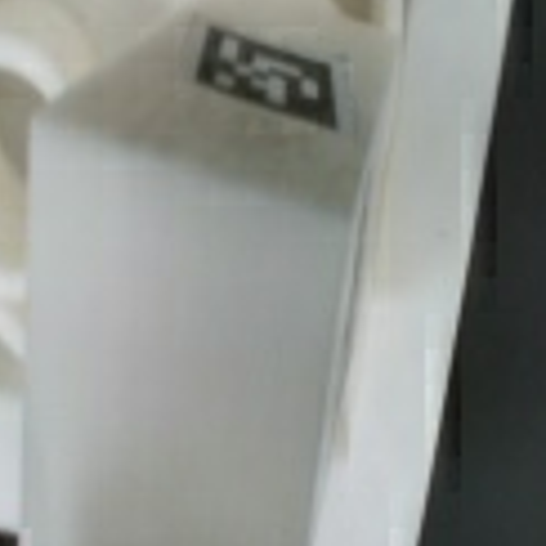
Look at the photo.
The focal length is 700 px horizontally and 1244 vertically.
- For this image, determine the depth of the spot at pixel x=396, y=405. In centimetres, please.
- roughly 16.0 centimetres
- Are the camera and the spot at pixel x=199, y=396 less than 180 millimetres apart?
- yes
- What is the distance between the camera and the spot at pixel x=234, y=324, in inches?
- roughly 3.3 inches
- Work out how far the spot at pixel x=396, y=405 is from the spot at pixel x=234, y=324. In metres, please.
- roughly 0.085 metres
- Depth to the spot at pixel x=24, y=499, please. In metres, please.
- roughly 0.088 metres
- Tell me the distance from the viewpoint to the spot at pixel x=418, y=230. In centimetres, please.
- roughly 15.0 centimetres
